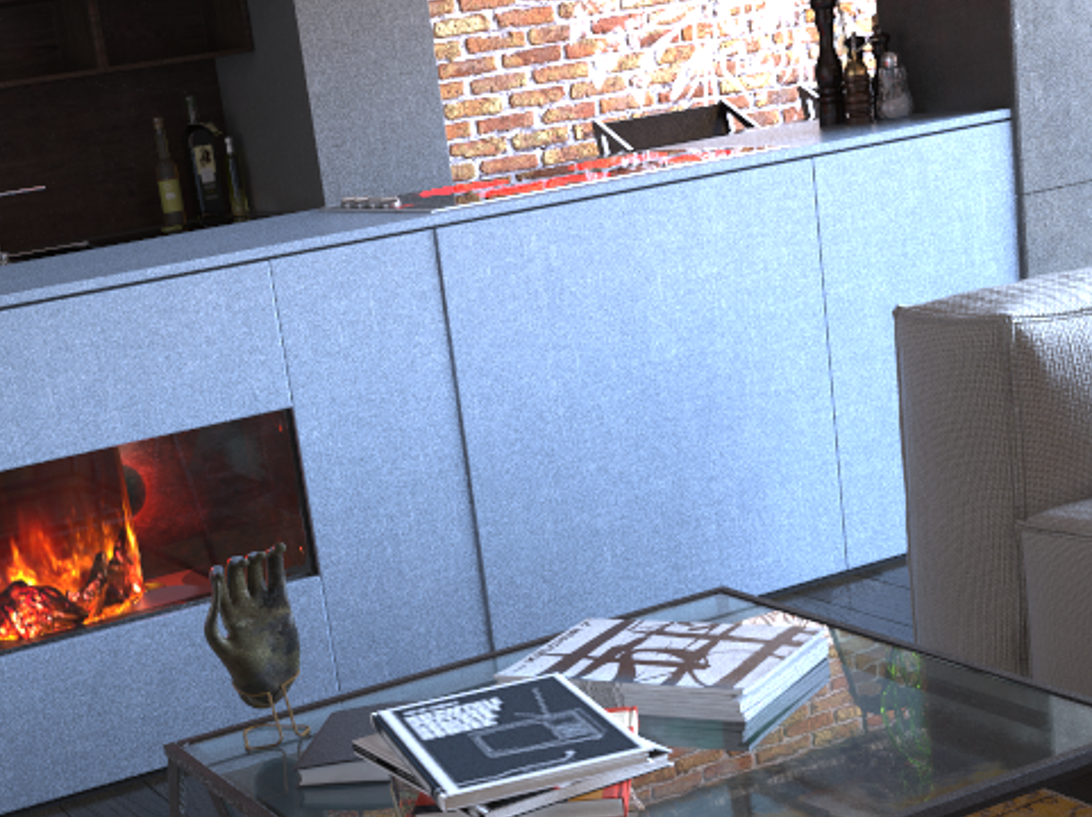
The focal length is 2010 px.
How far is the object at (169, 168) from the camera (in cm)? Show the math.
Endpoints: (162, 118), (175, 233)
Physical size: about 35.2 cm
Apparent size = sqrt((175 - 162)^2 + (233 - 118)^2) = 116 px
Distance from the camera = focal length * physical size / apparent size = 2010 * 35.2 / 116 = 609.9 cm
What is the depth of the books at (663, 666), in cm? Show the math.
Endpoints: (496, 676), (821, 661)
Physical size: about 36.5 cm
Apparent size = sqrt((821 - 496)^2 + (676 - 661)^2) = 325 px
Distance from the camera = focal length * physical size / apparent size = 2010 * 36.5 / 325 = 225.7 cm
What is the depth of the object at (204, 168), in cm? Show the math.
Endpoints: (190, 94), (213, 226)
Physical size: about 41.1 cm
Apparent size = sqrt((213 - 190)^2 + (226 - 94)^2) = 134 px
Distance from the camera = focal length * physical size / apparent size = 2010 * 41.1 / 134 = 616.5 cm
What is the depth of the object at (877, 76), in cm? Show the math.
Endpoints: (879, 23), (879, 120)
Physical size: about 20.2 cm
Apparent size = 120 - 23 = 97 px
Distance from the camera = focal length * physical size / apparent size = 2010 * 20.2 / 97 = 418.6 cm
